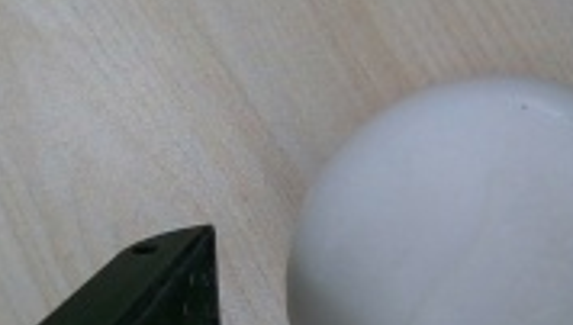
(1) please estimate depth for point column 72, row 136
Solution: 150 mm
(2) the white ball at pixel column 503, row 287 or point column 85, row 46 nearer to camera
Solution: The white ball at pixel column 503, row 287
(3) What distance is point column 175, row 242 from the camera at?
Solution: 92 mm
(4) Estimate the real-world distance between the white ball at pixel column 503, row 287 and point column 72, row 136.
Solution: 94 mm
